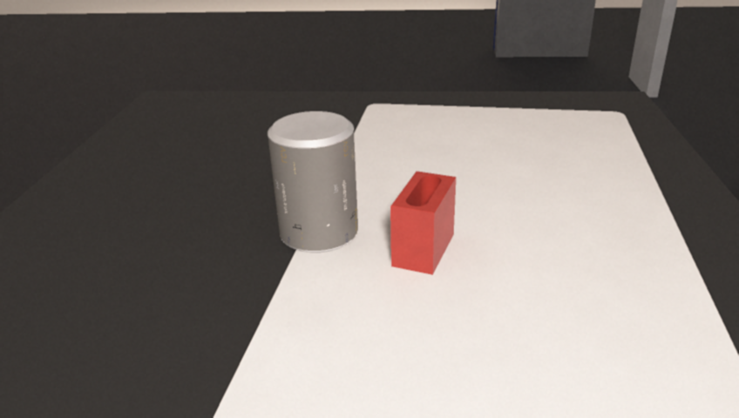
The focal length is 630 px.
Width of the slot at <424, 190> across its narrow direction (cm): 1.9
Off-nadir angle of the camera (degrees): 60
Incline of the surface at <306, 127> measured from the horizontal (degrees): 0
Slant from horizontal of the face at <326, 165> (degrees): 90
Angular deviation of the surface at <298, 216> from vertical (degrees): 0
